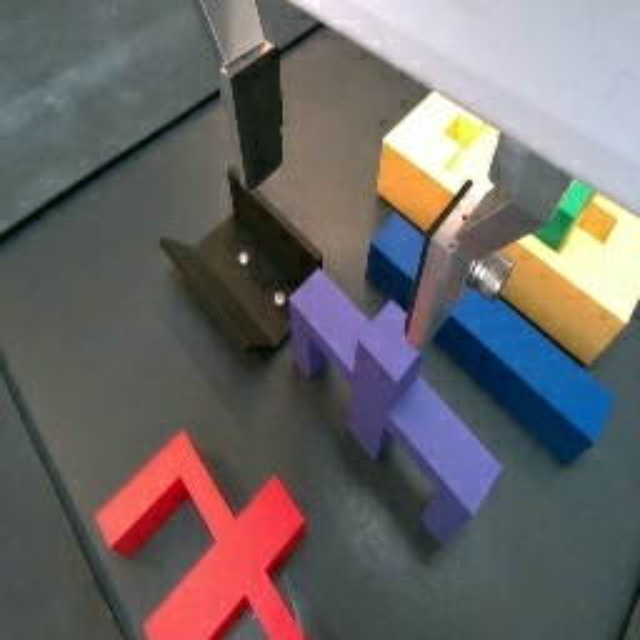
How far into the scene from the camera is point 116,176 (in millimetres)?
432

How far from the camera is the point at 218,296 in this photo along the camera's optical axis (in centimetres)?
32.6

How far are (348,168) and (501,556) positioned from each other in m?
0.314

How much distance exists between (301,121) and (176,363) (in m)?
0.272

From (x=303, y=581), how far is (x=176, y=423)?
0.436 ft

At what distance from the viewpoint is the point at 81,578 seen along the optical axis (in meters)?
0.249

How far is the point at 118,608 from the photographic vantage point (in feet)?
0.836

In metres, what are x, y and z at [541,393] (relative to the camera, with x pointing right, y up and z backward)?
(0.165, -0.040, -0.279)

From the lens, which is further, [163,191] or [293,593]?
[163,191]

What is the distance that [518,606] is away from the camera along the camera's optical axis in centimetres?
25.5

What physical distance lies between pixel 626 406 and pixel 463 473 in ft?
0.628

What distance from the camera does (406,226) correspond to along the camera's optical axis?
348mm

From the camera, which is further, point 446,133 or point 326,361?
point 446,133

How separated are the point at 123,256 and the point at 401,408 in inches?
11.53

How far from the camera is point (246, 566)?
23.8 cm

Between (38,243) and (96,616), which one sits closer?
(96,616)

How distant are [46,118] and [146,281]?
0.181 m

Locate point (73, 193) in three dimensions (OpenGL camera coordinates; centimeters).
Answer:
(-26.1, 10.3, -42.2)

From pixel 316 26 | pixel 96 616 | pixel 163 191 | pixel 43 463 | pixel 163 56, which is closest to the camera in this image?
pixel 96 616

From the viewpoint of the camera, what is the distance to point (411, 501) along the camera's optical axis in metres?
0.284

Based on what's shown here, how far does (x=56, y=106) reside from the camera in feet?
1.338

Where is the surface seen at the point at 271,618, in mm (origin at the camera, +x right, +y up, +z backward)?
(-24, -131, -226)

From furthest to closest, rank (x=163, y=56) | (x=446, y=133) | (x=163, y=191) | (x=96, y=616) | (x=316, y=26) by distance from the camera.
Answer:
(x=316, y=26) > (x=163, y=56) > (x=163, y=191) > (x=446, y=133) > (x=96, y=616)
